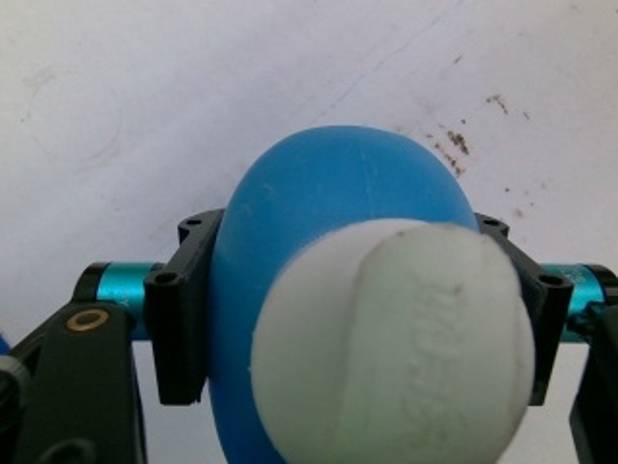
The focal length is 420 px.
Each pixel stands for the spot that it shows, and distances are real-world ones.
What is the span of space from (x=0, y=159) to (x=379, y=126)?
0.21 m

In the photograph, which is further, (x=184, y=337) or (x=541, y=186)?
(x=541, y=186)

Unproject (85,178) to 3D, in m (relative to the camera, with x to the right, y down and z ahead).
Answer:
(-0.122, -0.029, 0.226)

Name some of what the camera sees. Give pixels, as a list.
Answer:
- bottle [317,240]

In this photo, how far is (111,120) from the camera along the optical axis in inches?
8.95

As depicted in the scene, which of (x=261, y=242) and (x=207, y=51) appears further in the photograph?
(x=207, y=51)

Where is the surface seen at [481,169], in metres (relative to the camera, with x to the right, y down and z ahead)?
(0.099, -0.036, 0.241)

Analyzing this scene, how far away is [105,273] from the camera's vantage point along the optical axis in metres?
0.09

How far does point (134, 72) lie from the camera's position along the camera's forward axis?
22.8 centimetres

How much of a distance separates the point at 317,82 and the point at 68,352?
0.20m

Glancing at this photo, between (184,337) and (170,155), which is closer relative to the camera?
(184,337)

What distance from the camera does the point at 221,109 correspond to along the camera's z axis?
0.760ft

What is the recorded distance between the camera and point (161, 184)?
23.0 centimetres

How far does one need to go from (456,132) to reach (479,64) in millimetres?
41

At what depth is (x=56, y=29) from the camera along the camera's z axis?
0.23 meters

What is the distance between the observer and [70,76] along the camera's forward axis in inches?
8.88

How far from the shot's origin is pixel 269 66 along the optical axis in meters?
0.23
